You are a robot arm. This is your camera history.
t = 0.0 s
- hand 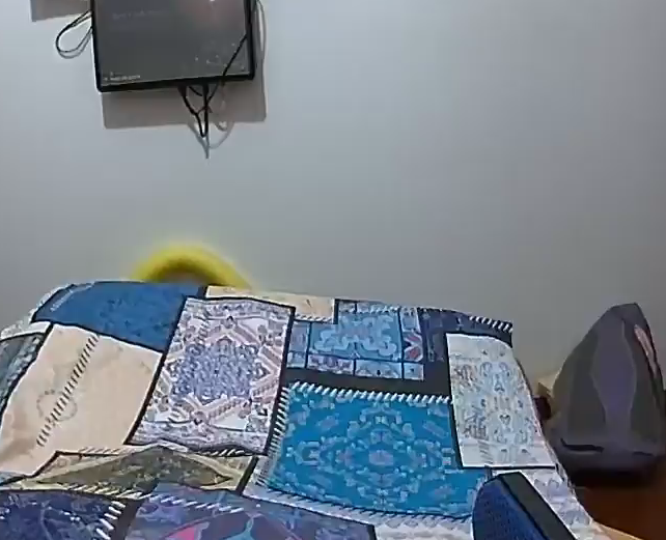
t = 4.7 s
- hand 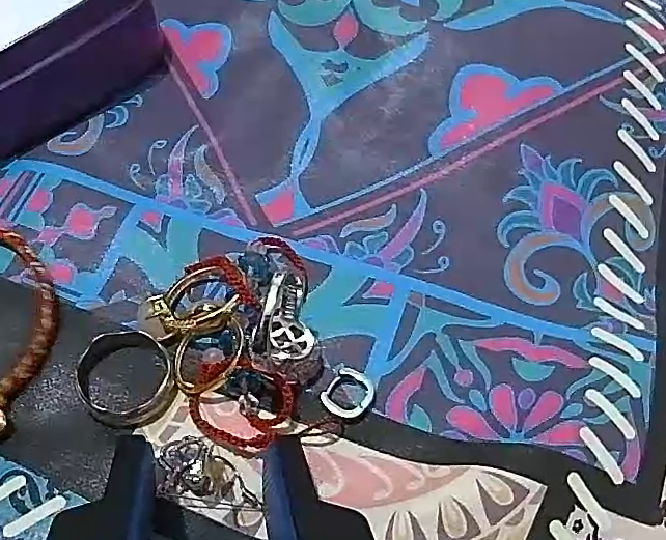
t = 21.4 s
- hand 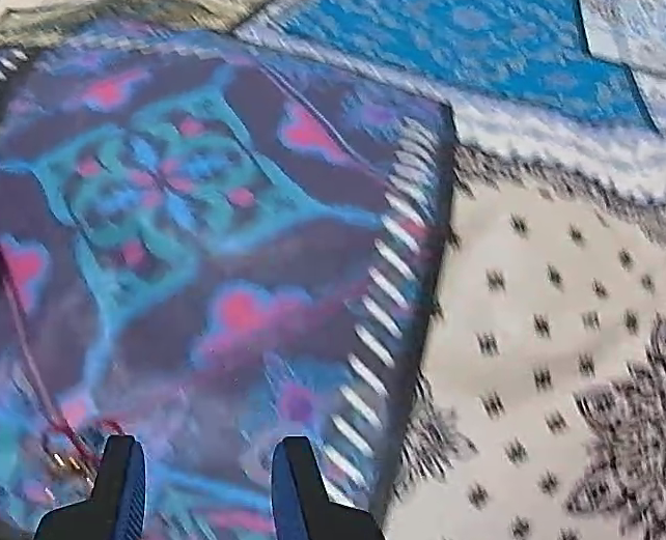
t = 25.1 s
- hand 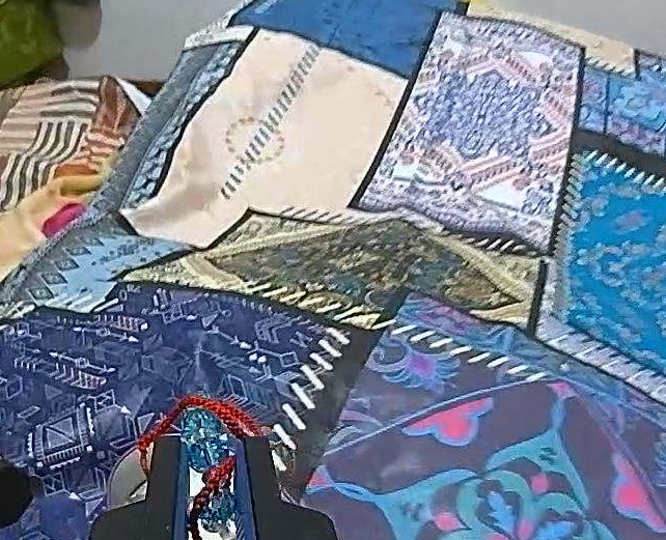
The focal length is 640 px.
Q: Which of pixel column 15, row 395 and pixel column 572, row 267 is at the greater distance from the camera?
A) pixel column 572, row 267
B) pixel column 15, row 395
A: A
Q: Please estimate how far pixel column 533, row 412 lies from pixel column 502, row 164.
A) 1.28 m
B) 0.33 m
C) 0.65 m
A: B
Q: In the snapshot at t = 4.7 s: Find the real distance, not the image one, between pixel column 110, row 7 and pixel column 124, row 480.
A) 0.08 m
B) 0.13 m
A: B
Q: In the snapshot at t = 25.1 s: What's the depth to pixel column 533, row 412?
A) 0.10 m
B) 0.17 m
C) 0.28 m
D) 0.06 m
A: C
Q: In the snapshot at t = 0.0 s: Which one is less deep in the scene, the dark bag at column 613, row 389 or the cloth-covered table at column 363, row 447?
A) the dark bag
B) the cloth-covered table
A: B
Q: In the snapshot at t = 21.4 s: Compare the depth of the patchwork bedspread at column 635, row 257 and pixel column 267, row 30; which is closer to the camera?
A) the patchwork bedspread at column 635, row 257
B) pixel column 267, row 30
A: A
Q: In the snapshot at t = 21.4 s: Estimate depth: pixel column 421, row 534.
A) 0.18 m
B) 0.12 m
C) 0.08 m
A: A
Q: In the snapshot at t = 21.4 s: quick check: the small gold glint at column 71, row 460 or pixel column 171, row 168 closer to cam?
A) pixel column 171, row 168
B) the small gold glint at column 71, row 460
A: B
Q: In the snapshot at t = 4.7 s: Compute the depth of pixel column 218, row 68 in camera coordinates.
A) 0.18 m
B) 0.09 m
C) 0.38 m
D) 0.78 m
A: A
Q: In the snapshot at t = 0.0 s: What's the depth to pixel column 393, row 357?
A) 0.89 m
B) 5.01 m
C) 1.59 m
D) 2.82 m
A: A
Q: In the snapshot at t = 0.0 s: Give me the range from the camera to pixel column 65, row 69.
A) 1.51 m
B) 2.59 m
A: A
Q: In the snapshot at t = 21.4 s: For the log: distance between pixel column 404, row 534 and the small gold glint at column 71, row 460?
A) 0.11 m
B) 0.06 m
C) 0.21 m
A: A
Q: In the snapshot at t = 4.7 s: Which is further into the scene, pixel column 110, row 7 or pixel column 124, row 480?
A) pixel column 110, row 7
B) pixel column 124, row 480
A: A
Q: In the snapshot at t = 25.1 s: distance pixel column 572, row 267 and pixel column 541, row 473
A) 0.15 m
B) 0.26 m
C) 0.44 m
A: B
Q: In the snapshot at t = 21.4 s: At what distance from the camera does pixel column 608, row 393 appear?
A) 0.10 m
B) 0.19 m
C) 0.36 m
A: B
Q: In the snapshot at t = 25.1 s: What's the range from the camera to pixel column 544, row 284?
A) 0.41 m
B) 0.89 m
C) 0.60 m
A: A
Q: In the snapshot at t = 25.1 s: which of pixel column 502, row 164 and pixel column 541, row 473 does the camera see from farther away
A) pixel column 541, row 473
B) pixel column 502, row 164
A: B
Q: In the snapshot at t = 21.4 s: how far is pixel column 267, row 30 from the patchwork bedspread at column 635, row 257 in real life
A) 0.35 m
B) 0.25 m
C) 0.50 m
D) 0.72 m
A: B
